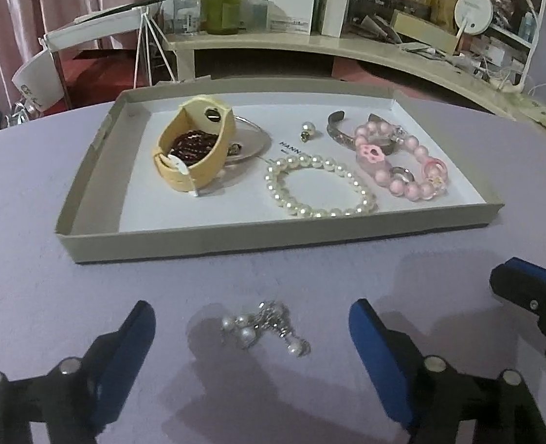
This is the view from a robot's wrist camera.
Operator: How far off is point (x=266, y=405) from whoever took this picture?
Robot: I'd say 11.1 centimeters.
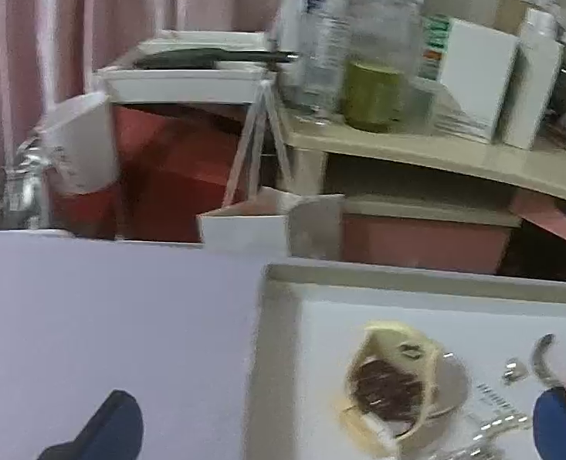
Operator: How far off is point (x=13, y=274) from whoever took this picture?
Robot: I'd say 33.2 centimeters.
